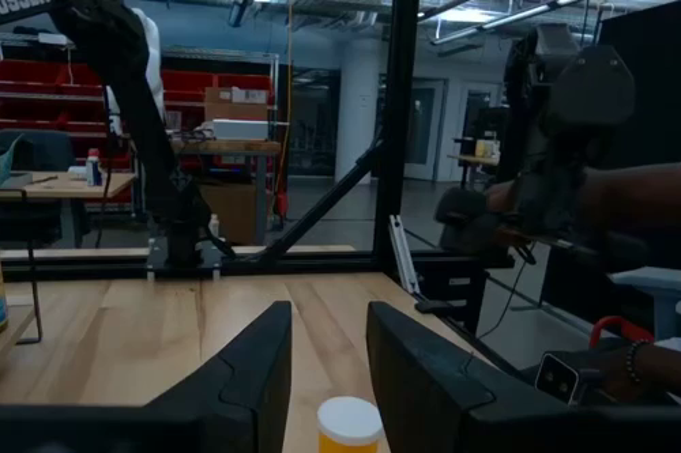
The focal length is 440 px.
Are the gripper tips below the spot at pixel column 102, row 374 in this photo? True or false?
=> False
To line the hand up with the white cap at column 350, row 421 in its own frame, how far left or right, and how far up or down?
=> 24 mm to the right; 150 mm down
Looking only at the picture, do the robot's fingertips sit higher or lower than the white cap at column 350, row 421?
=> Higher
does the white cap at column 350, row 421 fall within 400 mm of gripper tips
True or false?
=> True
